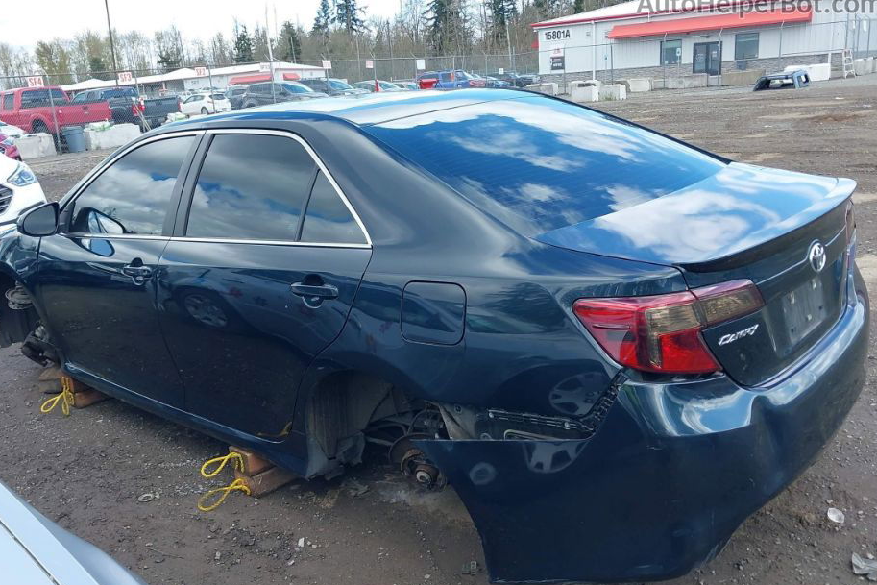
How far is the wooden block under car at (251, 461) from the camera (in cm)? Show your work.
Edges: (229, 448), (270, 468)
True span ~ 20.9 cm
Span in pixels = sqrt((270 - 229)**2 + (468 - 448)**2) = 46 px
Focal length ~ 790 px
Depth = focal length * true span / span in pixels = 790 * 20.9 / 46 = 358.9 cm
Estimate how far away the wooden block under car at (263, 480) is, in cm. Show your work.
Edges: (246, 492), (297, 478)
True span ~ 24.1 cm
Span in pixels = sqrt((297 - 246)**2 + (492 - 478)**2) = 53 px
Depth = focal length * true span / span in pixels = 790 * 24.1 / 53 = 359.2 cm
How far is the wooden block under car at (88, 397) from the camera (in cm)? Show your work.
Edges: (73, 397), (107, 398)
True span ~ 20.5 cm
Span in pixels = sqrt((107 - 73)**2 + (398 - 397)**2) = 34 px
Depth = focal length * true span / span in pixels = 790 * 20.5 / 34 = 476.3 cm
